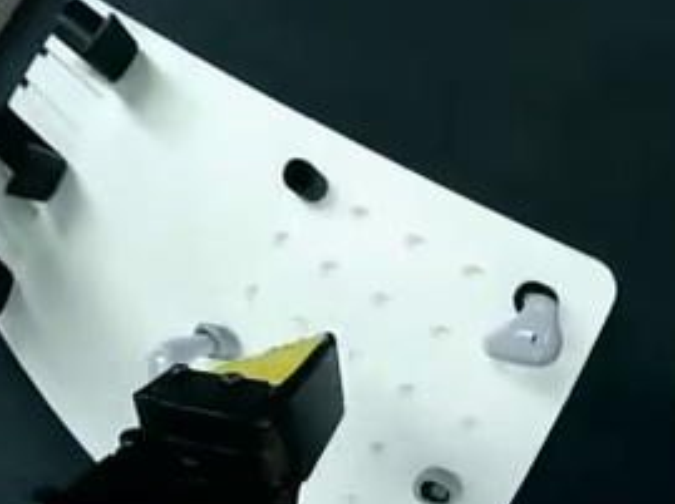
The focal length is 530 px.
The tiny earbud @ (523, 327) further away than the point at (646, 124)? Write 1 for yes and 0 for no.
0
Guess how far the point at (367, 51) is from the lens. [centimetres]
18.7 cm
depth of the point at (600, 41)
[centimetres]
15.7 cm
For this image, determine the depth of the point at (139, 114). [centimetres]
21.0 cm
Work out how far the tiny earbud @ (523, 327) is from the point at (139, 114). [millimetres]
175 mm
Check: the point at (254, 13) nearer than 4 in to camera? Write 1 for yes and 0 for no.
0
